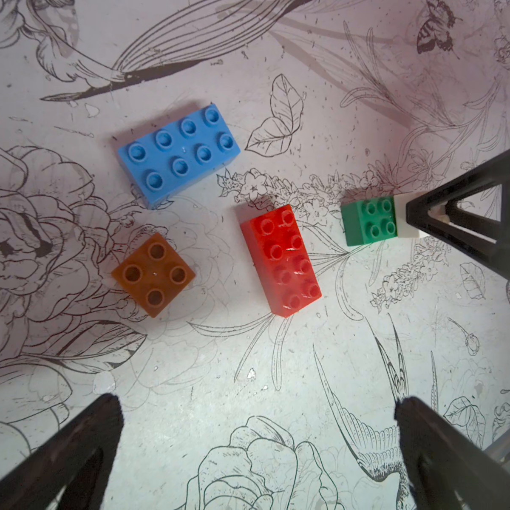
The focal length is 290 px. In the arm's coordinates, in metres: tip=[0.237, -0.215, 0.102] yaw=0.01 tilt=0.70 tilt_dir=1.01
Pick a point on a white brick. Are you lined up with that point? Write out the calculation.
White brick: pixel (406, 218)
Spot straight below the gripper: (199, 352)
Gap right in the picture ≈ 0.147 m
Gap up in the picture ≈ 0.086 m
Picture right, in the arm's axes = (cos(yaw), sin(yaw)) = (cos(0.01), sin(0.01)) = (1.000, 0.010)
Picture up, in the arm's axes = (-sin(yaw), cos(yaw)) = (-0.010, 1.000)
Move = gap right · picture right + gap up · picture up = 0.147 · (1.000, 0.010) + 0.086 · (-0.010, 1.000) = (0.146, 0.087) m
New position = tip + move = (0.237, -0.215) + (0.146, 0.087) = (0.383, -0.128) m
Length of the move = √(0.146² + 0.087²) = 0.170 m
Lined up (within 0.02 m)? 0.170 ≥ 0.02, so no
